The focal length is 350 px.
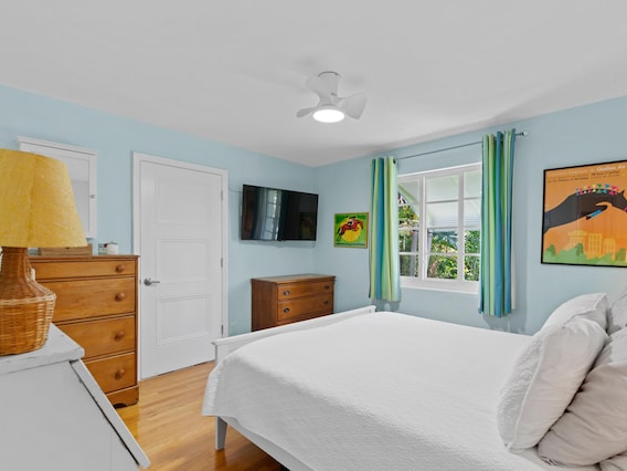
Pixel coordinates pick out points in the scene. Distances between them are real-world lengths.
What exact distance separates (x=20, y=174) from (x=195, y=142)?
3.17 m

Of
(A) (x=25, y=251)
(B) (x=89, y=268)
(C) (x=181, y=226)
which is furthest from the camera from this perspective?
(C) (x=181, y=226)

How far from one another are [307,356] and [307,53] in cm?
177

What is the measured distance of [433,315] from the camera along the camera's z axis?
365 cm

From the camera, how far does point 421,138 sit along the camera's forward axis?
12.1 feet

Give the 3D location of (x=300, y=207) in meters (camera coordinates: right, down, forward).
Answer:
(-0.16, -0.37, 4.62)

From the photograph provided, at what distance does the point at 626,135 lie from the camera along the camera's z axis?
251 centimetres

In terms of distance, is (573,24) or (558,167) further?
(558,167)

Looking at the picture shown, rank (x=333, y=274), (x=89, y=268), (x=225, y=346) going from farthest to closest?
(x=333, y=274), (x=89, y=268), (x=225, y=346)

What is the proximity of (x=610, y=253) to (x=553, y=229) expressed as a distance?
42 cm

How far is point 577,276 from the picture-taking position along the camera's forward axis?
8.95 ft

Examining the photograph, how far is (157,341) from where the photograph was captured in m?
3.43

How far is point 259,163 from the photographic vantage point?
435 centimetres

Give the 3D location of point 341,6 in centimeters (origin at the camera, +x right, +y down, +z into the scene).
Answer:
(14, -110, 167)

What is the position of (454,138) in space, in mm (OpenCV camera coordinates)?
(1458, -997, 3517)

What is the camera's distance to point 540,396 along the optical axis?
1094mm

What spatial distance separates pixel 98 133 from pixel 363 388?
119 inches

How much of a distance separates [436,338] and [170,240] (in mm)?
2659

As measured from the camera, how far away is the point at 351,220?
447 cm

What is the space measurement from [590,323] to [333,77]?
1925 mm

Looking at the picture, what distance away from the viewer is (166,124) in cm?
339

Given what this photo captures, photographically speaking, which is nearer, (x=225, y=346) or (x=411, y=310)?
(x=225, y=346)

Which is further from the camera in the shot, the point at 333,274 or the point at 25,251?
the point at 333,274
